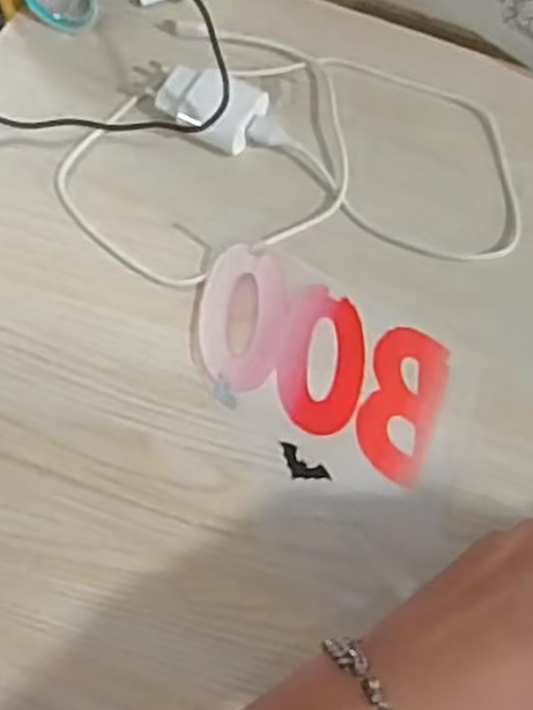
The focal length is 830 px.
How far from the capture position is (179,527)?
0.41m

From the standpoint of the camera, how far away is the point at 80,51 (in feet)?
1.76

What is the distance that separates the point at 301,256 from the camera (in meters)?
0.47

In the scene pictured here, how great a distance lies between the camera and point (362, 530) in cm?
41.4

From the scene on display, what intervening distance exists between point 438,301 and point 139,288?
16.7 cm

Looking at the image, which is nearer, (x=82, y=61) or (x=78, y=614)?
(x=78, y=614)

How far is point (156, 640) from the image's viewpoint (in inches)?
15.44

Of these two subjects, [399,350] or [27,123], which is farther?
[27,123]

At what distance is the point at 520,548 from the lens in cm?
30.0

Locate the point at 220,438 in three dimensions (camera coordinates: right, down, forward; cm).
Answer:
(-2.3, 4.4, 43.2)

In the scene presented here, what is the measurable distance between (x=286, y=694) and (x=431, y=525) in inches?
5.95

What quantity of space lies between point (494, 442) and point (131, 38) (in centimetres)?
33.8

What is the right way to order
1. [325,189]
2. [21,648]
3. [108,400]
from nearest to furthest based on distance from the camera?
[21,648]
[108,400]
[325,189]

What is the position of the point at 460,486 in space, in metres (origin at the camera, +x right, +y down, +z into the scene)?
(0.101, 0.068, 0.426)

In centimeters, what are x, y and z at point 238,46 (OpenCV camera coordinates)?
(-1.7, -19.5, 53.5)

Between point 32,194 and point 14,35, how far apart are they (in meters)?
0.12

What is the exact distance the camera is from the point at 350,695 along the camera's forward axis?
275 millimetres

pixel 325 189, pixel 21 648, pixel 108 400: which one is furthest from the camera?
pixel 325 189

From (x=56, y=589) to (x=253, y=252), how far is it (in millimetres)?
205

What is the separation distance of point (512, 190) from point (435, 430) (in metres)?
0.16

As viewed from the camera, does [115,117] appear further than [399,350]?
Yes

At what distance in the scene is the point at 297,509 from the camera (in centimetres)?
41.7

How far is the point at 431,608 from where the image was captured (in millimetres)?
296
